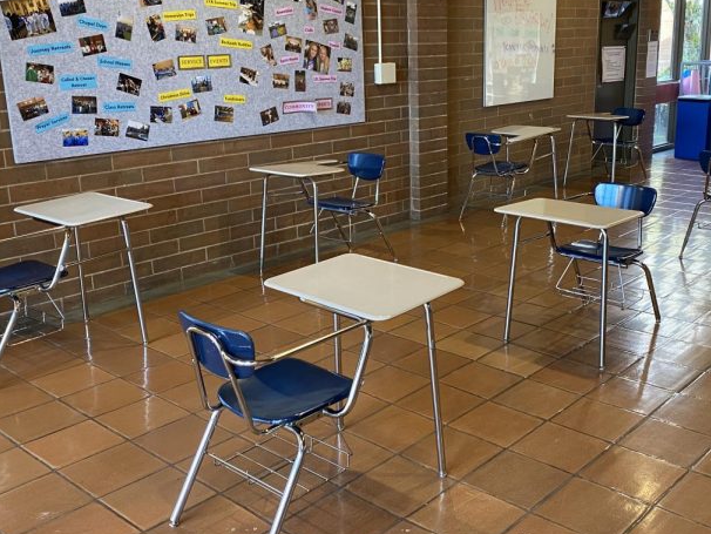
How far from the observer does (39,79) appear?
4.07 meters

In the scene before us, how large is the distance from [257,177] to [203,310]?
3.74 ft

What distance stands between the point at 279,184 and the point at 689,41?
6.98 metres

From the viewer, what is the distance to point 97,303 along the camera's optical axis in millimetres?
4560

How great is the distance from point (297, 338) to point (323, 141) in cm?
200

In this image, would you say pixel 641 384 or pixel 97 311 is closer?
pixel 641 384

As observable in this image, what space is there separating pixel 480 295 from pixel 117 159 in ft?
7.35

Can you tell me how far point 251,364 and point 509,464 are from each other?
3.76ft

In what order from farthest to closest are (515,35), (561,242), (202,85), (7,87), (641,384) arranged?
(515,35) > (561,242) > (202,85) > (7,87) > (641,384)

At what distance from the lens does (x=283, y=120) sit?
206 inches

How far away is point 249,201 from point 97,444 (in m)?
2.43

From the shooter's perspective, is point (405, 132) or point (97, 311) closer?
point (97, 311)

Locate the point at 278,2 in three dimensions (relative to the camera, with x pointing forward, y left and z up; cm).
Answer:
(502, 50, 173)

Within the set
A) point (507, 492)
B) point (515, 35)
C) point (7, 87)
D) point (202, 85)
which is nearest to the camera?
point (507, 492)

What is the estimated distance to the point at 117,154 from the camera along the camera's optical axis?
176 inches

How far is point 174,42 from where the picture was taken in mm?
4570

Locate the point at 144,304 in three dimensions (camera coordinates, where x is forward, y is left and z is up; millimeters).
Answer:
(4620, 1235, -219)

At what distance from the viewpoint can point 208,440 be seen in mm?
2421

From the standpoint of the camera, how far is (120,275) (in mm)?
4623

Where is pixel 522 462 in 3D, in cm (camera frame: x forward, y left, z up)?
(274, -61, -71)

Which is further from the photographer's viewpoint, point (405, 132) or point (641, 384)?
point (405, 132)

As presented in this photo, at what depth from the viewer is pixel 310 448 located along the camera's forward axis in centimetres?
289

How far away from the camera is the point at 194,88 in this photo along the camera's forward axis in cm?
471
